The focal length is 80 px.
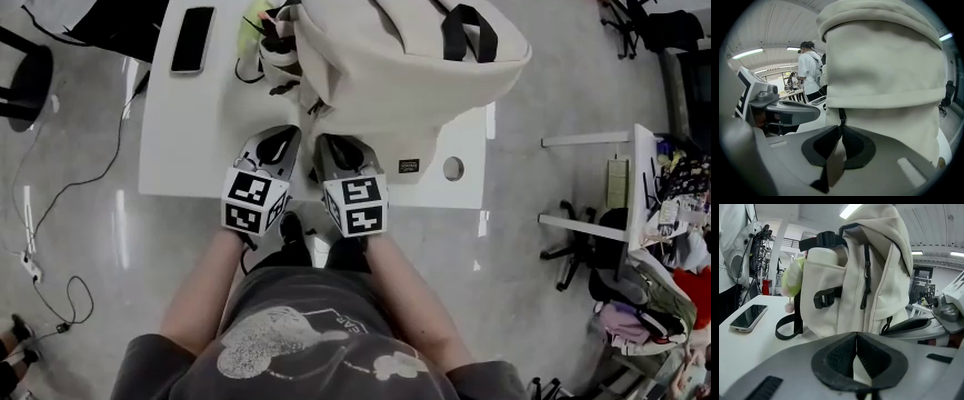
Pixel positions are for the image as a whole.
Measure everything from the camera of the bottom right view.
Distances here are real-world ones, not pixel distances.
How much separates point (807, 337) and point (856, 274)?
7.72 inches

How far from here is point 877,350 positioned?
67mm

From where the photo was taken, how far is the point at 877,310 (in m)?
0.11

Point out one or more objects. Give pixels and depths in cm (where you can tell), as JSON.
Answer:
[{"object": "white shirt", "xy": [725, 241]}, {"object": "backpack", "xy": [859, 284], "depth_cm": 13.1}]

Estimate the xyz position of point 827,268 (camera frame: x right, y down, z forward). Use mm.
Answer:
(-26, -58, 131)

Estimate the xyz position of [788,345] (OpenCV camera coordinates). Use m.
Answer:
(-0.125, 0.100, 0.159)

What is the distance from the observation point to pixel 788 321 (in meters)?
0.22

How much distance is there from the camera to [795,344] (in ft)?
0.55

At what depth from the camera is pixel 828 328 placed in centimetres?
16.4

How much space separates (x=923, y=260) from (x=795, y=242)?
7310 millimetres

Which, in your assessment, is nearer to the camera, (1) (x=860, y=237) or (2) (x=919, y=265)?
(1) (x=860, y=237)

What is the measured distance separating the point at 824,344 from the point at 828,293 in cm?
7.4

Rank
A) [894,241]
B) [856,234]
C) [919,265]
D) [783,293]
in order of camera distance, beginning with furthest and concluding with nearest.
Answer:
[919,265]
[783,293]
[856,234]
[894,241]

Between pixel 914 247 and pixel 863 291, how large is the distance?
12.941 ft

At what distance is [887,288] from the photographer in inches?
4.38

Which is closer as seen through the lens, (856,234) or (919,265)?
(856,234)

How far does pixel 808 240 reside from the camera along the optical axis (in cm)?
13.3

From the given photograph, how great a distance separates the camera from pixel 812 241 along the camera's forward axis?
0.13 m
